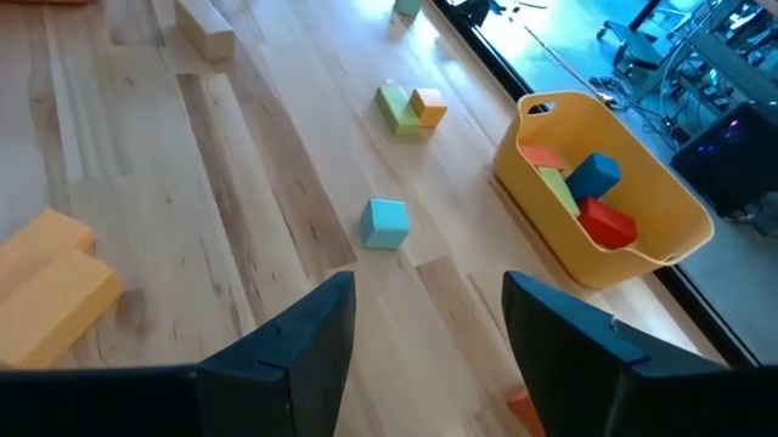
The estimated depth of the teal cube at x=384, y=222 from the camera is 0.30 meters.
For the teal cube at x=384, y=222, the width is 0.04 meters.
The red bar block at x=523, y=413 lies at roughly 0.28 meters from the camera.
